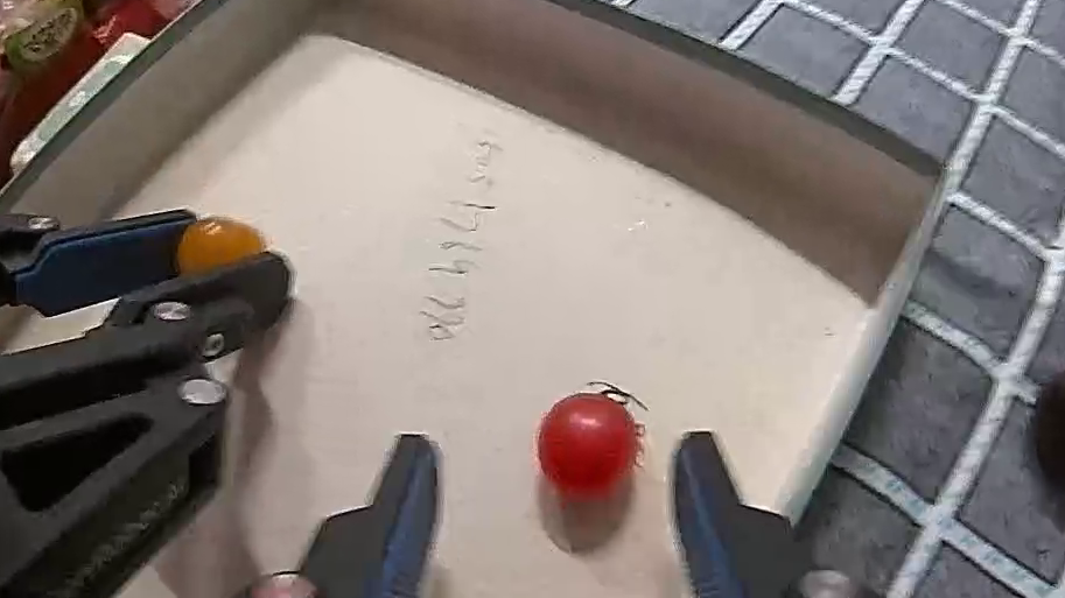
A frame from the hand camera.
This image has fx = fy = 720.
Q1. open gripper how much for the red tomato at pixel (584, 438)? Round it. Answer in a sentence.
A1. The breadth of the red tomato at pixel (584, 438) is about 2 cm.

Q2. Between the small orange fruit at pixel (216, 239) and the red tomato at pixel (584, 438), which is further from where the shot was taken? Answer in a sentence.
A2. Between the red tomato at pixel (584, 438) and the small orange fruit at pixel (216, 239), the object deeper in the scene is the small orange fruit.

